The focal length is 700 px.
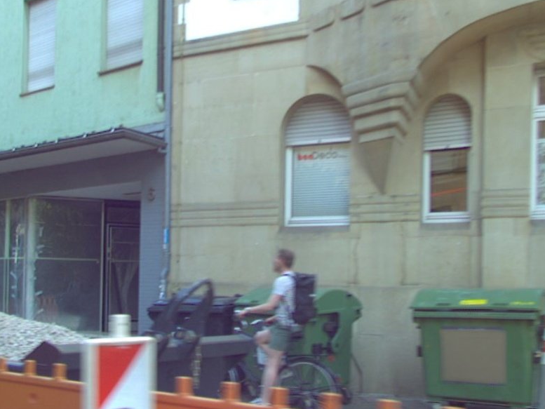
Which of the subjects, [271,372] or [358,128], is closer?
[271,372]

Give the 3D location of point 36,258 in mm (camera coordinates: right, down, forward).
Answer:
(-4455, 975, 12750)

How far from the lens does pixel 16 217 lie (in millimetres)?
12884

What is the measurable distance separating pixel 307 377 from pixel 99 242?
6908mm

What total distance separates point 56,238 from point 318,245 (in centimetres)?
556

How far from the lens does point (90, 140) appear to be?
1195cm

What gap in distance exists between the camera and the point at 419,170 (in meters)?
9.70

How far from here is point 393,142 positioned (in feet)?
30.3

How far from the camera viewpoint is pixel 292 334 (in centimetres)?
782

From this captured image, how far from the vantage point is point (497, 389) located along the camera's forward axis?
7663 millimetres

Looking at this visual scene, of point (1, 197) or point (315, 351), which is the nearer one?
point (315, 351)

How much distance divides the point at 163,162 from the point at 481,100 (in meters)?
4.50

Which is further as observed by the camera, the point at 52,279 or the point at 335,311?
the point at 52,279

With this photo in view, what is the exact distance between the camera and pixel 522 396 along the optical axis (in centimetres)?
761

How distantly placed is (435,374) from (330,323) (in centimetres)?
144

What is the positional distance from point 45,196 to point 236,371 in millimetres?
7371

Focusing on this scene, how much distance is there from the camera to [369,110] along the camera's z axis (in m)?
9.42

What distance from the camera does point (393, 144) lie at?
9.27 m

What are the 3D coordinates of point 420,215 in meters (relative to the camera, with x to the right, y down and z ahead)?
(1.85, 0.15, 9.59)

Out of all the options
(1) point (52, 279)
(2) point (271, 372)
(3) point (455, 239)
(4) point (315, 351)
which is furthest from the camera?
(1) point (52, 279)

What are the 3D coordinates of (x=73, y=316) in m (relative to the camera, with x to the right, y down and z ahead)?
(-3.79, 2.08, 12.98)

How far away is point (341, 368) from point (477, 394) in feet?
4.80

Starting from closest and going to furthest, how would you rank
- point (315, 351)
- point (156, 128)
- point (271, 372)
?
point (315, 351), point (271, 372), point (156, 128)
